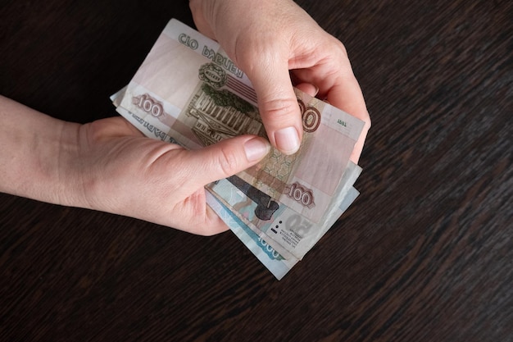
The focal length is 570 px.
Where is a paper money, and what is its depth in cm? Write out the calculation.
Position in the image: (225, 111)
Endpoints: (147, 57), (336, 216)
Size in the image = √((336 - 147)² + (216 - 57)²) = 247 px
Physical size ≈ 16.5 cm
Depth = focal length × physical size / size in the image = 570 × 16.5 / 247 = 38.1 cm
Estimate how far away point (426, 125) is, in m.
0.394
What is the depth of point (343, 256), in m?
0.395
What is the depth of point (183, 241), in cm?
40.4
